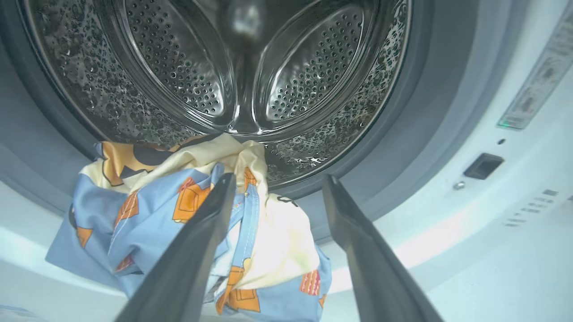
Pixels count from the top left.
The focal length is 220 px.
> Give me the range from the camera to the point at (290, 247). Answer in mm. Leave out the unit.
181
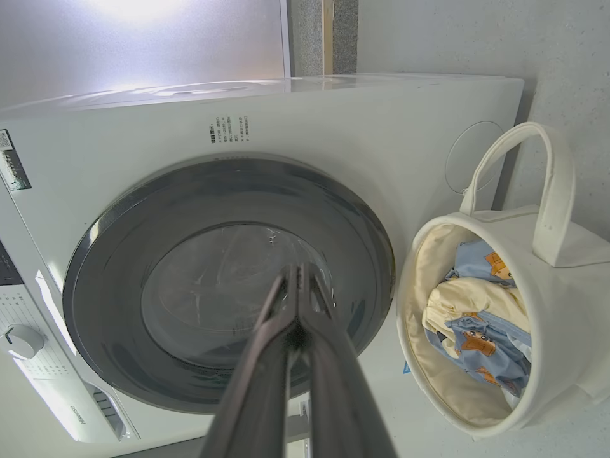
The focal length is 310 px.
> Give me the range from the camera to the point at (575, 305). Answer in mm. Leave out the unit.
289
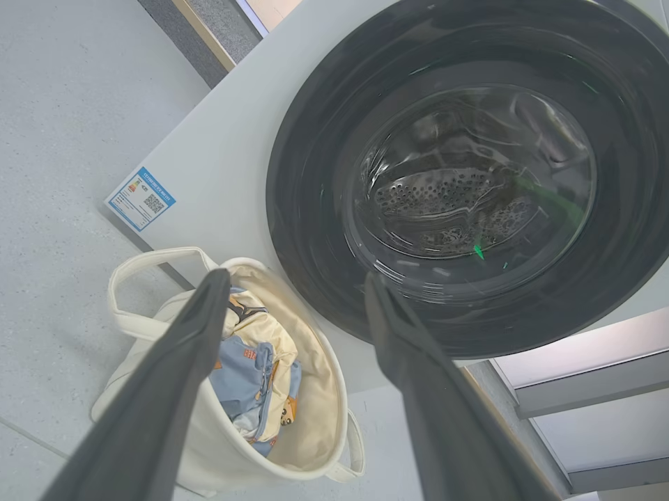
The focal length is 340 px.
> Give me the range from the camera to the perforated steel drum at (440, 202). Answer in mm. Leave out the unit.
496
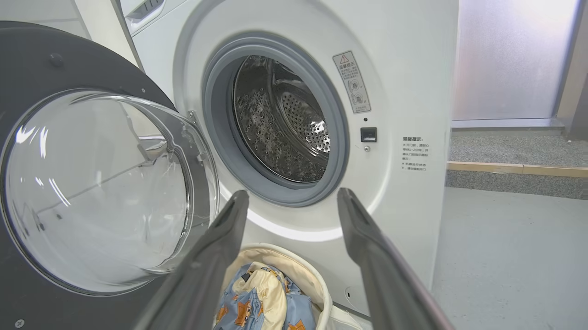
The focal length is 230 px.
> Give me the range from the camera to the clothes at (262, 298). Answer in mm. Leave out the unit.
455
